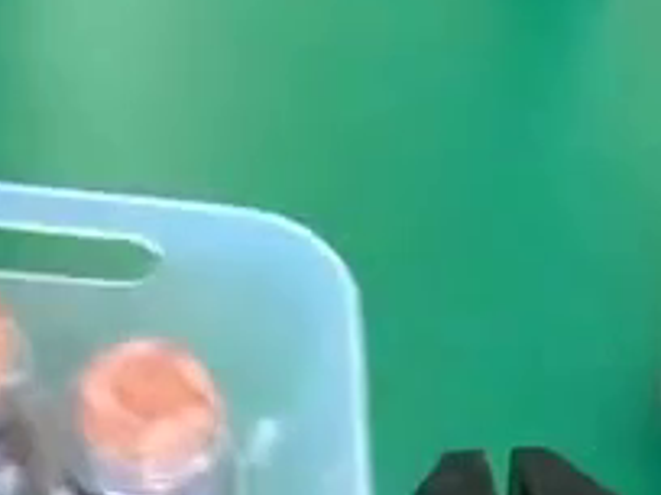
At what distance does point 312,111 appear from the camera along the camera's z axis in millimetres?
372

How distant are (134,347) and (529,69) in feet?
0.78

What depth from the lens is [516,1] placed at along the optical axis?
435 millimetres

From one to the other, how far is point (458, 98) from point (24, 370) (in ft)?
0.70

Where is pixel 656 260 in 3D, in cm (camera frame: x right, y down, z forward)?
(11.7, 0.5, 37.4)

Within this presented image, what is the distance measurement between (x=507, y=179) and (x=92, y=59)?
0.486 feet

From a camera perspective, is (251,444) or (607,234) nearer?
(251,444)

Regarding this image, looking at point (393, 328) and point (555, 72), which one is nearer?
point (393, 328)

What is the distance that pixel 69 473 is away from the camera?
0.747 feet

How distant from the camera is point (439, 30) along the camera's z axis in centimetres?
41.3

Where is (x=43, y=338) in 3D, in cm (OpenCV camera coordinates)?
(-6.6, 2.1, 24.7)

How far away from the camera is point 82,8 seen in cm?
37.2

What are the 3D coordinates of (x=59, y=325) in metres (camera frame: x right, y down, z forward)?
(-0.063, 0.018, 0.248)

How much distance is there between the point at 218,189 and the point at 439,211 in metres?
0.07

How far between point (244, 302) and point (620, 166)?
0.658 ft

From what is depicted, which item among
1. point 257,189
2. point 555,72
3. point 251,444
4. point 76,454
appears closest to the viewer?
point 76,454

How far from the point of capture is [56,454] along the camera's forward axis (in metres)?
0.23

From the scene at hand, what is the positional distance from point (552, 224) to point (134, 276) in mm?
171

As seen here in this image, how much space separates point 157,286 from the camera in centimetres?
24.7

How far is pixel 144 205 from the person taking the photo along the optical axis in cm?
23.0

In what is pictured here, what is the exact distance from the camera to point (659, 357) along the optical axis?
349mm

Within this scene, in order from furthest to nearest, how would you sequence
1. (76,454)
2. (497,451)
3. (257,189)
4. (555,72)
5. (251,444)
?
1. (555,72)
2. (257,189)
3. (497,451)
4. (251,444)
5. (76,454)
